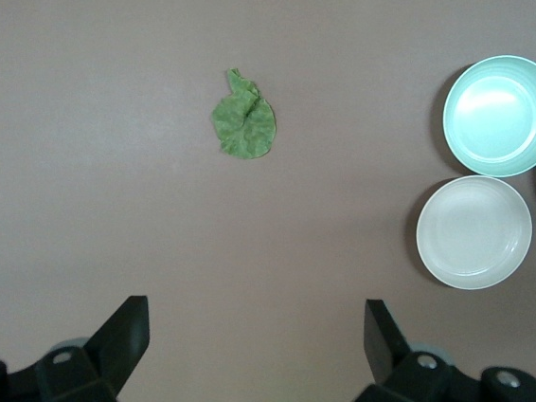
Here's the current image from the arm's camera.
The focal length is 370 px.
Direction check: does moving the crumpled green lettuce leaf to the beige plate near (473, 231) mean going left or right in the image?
right
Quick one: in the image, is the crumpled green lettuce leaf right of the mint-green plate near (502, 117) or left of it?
left
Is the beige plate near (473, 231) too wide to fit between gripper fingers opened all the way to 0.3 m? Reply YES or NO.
NO
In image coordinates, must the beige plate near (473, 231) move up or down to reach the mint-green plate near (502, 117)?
up
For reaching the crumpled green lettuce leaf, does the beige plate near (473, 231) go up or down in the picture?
up
